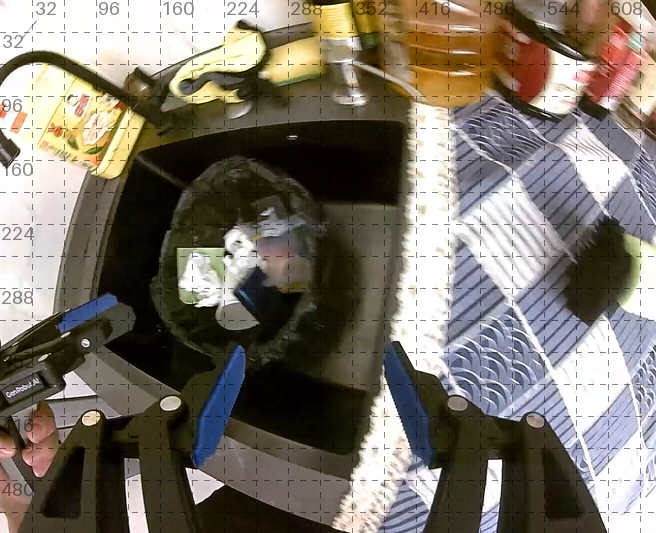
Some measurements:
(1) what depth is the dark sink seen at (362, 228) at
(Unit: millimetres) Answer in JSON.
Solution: {"estimate_mm": 420}
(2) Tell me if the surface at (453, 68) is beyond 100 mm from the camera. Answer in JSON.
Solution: {"estimate": true}
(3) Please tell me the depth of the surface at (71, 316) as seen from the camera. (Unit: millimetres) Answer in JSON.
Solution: {"estimate_mm": 158}
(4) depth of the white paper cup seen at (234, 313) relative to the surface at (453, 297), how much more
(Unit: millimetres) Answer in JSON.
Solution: {"estimate_mm": 170}
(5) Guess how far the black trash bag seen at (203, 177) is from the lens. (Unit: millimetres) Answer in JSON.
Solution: {"estimate_mm": 347}
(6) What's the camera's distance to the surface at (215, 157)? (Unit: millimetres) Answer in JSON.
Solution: {"estimate_mm": 357}
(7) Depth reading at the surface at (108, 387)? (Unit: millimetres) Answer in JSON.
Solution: {"estimate_mm": 287}
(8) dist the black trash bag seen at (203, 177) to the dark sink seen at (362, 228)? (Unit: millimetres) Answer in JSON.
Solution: {"estimate_mm": 238}
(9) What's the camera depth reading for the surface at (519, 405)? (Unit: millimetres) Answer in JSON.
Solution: {"estimate_mm": 168}
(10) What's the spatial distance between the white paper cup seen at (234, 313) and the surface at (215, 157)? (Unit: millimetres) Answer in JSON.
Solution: {"estimate_mm": 219}
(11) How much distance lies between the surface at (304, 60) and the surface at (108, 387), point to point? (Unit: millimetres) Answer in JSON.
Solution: {"estimate_mm": 490}
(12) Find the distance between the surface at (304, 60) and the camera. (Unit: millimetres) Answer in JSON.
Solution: {"estimate_mm": 259}
